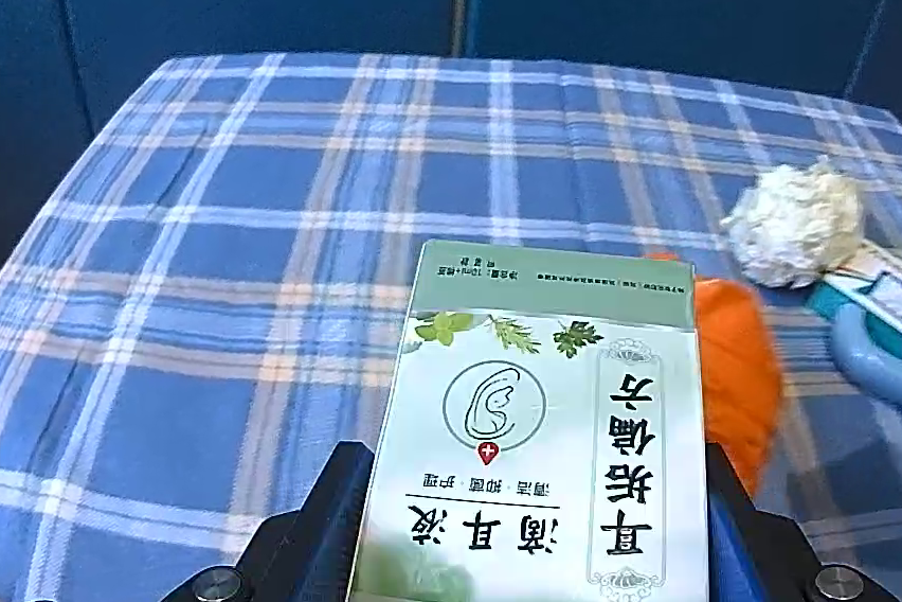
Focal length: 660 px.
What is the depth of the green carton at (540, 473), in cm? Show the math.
Physical size ≈ 5.4 cm
Opposite edges: (377, 458), (706, 489)
Apparent size = sqrt((706 - 377)^2 + (489 - 458)^2) = 330 px
Distance from the camera = focal length * physical size / apparent size = 660 * 5.4 / 330 = 10.8 cm
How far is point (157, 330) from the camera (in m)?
0.226
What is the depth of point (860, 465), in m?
0.220
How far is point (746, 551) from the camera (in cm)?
8.4
